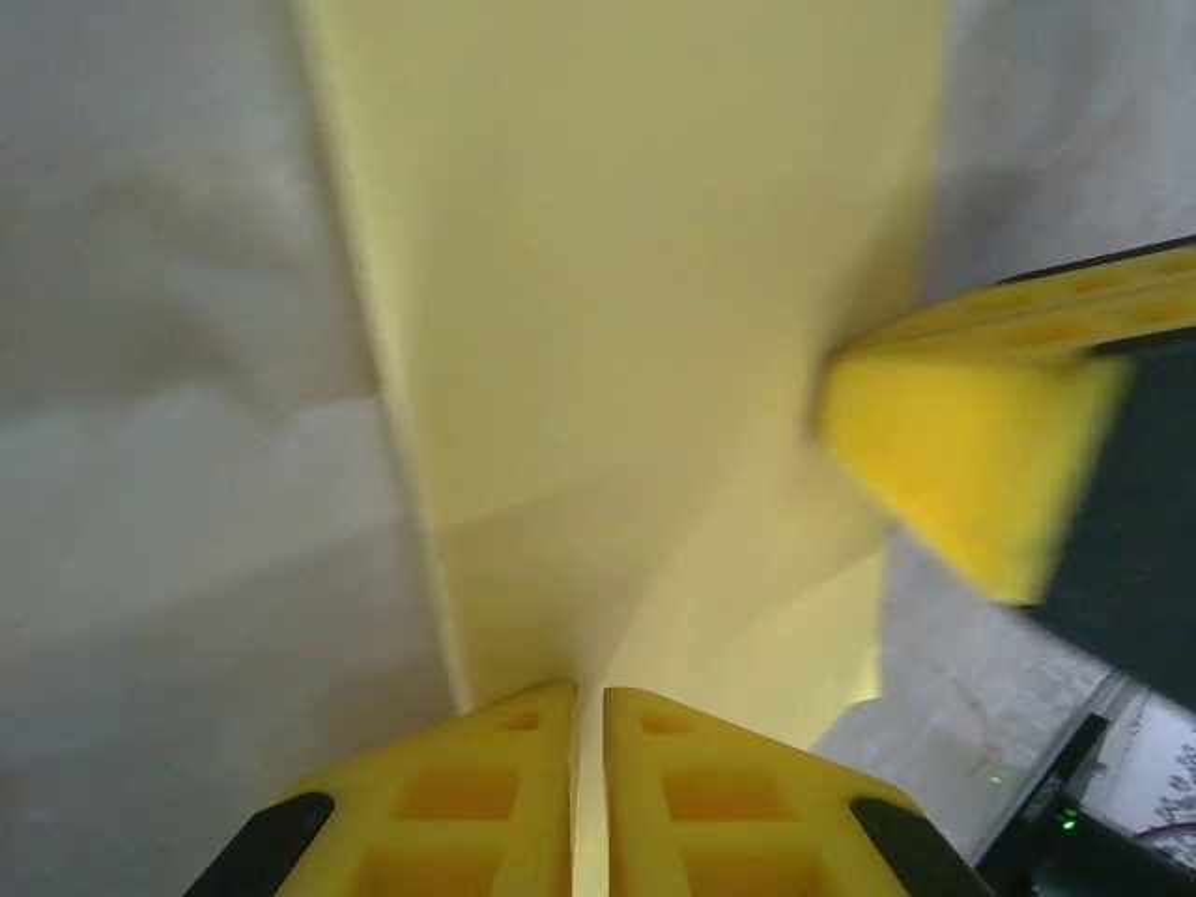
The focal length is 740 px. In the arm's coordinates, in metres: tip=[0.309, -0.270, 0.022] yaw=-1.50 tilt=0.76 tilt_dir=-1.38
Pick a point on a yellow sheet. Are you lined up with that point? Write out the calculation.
Yellow sheet: pixel (625, 210)
Spot straight below the gripper: (563, 701)
Gap right in the picture ≈ 0.007 m
Gap up in the picture ≈ 0.062 m
Picture right, in the arm's axes = (cos(yaw), sin(yaw)) = (cos(-1.50), sin(-1.50)) = (0.071, -0.997)
Picture up, in the arm's axes = (-sin(yaw), cos(yaw)) = (0.997, 0.071)
Move = gap right * picture right + gap up * picture up = 0.007 * (0.071, -0.997) + 0.062 * (0.997, 0.071) = (0.062, -0.003) m
New position = tip + move = (0.309, -0.270) + (0.062, -0.003) = (0.371, -0.273) m
Distance to move = sqrt(0.062^2 + (-0.003)^2) = 0.062 m
Lined up (within 0.02 m)? 0.062 >= 0.02, so no
